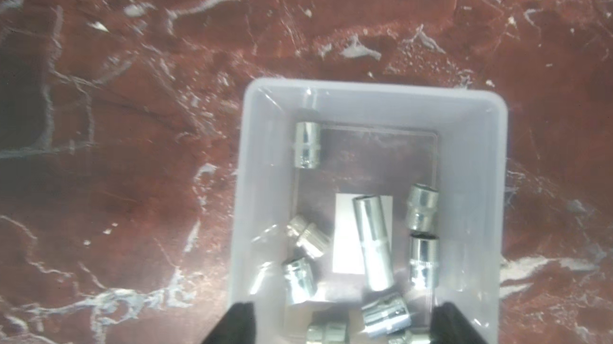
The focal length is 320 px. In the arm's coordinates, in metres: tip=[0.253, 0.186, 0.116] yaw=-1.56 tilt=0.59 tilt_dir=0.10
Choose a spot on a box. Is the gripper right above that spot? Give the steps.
Box: at (400, 136)
Spot straight below the gripper: (350, 247)
Offset right in the picture ≈ 0.032 m
Offset up in the picture ≈ 0.065 m
Picture right, in the arm's axes = (cos(yaw), sin(yaw)) = (cos(-1.56), sin(-1.56)) = (0.011, -1.000)
Picture up, in the arm's axes = (-sin(yaw), cos(yaw)) = (1.000, 0.011)
Move = offset right × picture right + offset up × picture up = 0.032 × (0.011, -1.000) + 0.065 × (1.000, 0.011) = (0.065, -0.031) m
Goal = tip + move = (0.253, 0.186) + (0.065, -0.031) = (0.318, 0.155) m
Distance to move = √(0.065² + (-0.031)²) = 0.072 m
Lined up (within 0.02 m)? 0.072 ≥ 0.02, so no
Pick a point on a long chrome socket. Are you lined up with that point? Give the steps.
Long chrome socket: at (368, 205)
Spot straight below the gripper: (350, 247)
Offset right in the picture ≈ 0.011 m
Offset up in the picture ≈ 0.024 m
Picture right, in the arm's axes = (cos(yaw), sin(yaw)) = (cos(-1.56), sin(-1.56)) = (0.011, -1.000)
Picture up, in the arm's axes = (-sin(yaw), cos(yaw)) = (1.000, 0.011)
Move = offset right × picture right + offset up × picture up = 0.011 × (0.011, -1.000) + 0.024 × (1.000, 0.011) = (0.024, -0.011) m
Goal = tip + move = (0.253, 0.186) + (0.024, -0.011) = (0.277, 0.175) m
Distance to move = √(0.024² + (-0.011)²) = 0.026 m
Lined up (within 0.02 m)? 0.026 ≥ 0.02, so no
